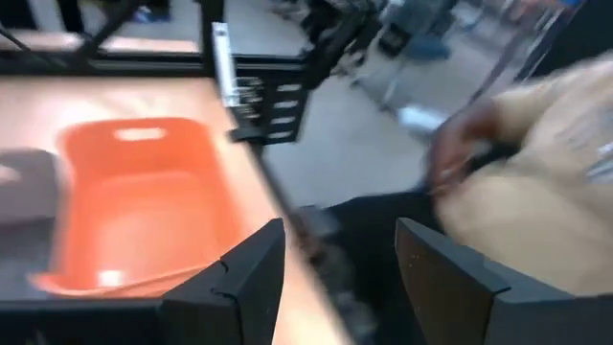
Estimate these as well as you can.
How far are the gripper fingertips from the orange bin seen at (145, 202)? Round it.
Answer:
32 cm
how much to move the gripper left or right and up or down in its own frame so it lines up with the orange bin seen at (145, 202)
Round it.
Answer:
left by 20 cm and down by 10 cm
